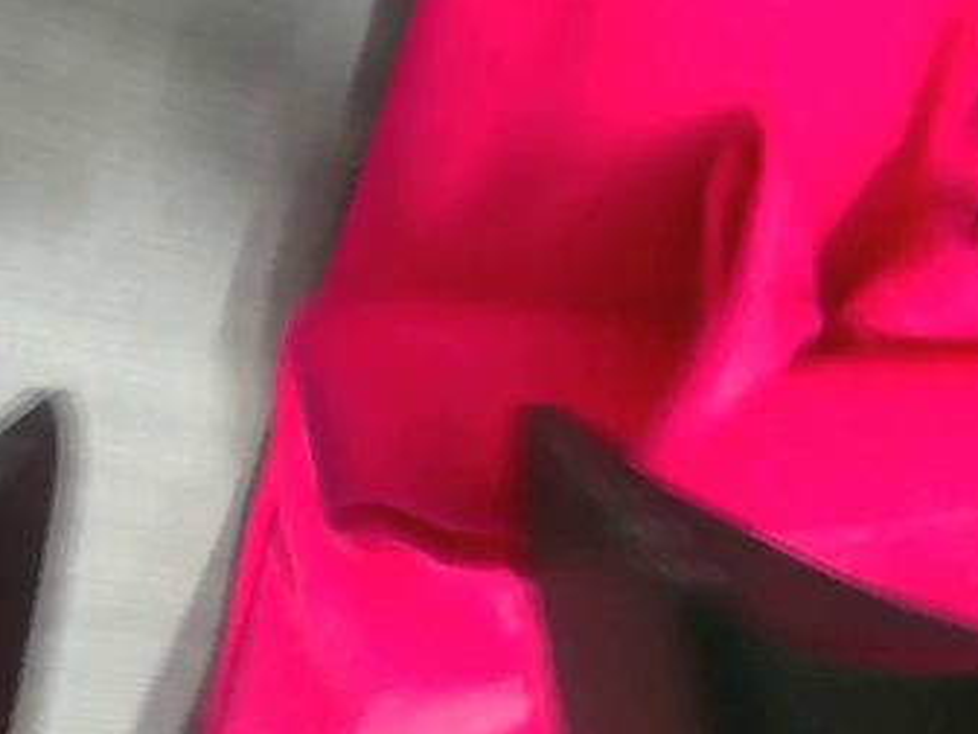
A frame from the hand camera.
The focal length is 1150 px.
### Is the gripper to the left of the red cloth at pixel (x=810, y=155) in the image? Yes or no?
Yes

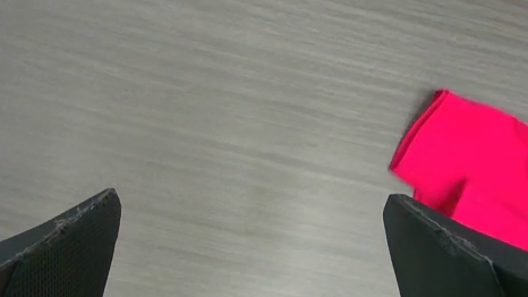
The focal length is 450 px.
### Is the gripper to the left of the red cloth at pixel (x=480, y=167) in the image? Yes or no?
Yes

